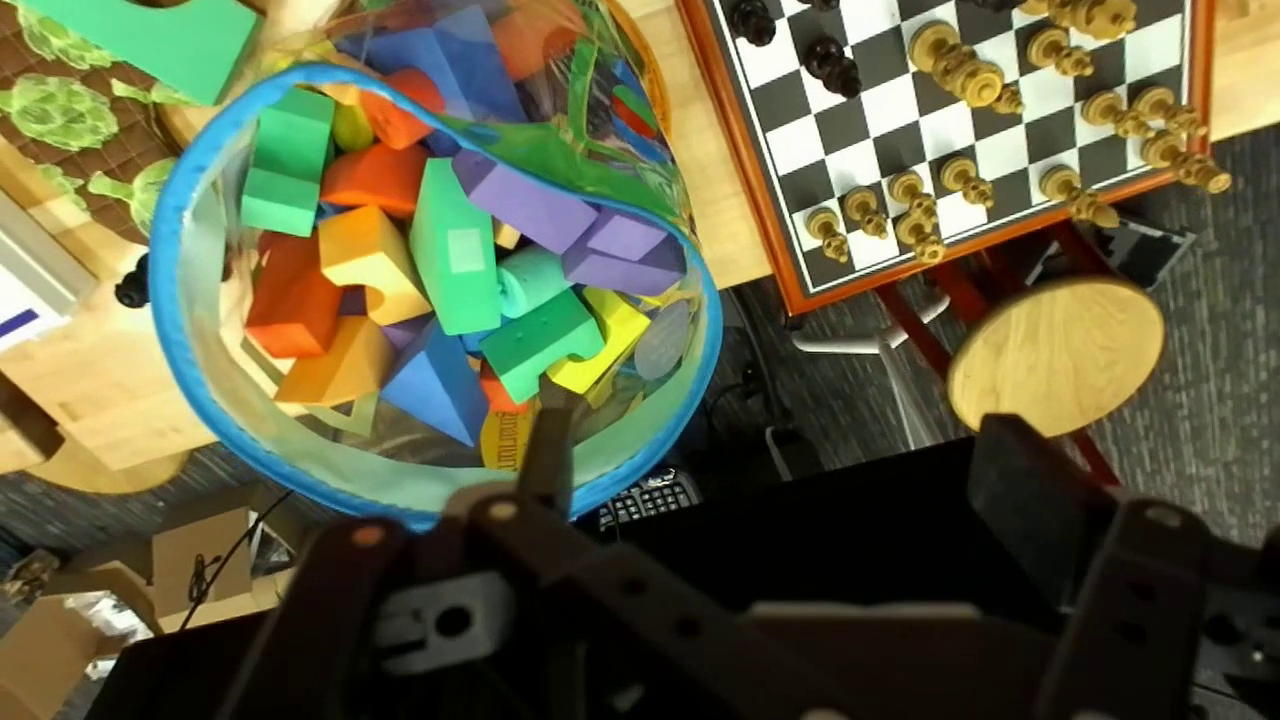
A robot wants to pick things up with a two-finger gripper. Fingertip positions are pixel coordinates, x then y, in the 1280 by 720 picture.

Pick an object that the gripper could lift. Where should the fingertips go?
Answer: [[1069, 225], [1110, 185]]

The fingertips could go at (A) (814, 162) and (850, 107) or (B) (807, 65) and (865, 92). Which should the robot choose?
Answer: B

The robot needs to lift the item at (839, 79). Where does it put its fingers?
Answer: [[802, 61], [878, 84]]

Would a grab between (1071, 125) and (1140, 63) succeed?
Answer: No

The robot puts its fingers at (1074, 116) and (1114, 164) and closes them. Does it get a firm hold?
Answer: No

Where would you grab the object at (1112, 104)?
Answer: [[1087, 147], [1158, 89]]

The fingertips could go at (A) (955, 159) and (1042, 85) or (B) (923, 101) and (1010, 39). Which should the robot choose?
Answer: B

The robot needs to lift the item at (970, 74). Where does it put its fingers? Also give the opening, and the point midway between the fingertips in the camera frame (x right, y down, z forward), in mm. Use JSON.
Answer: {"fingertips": [[942, 107], [991, 42]], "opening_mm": 48, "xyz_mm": [221, -193, 497]}

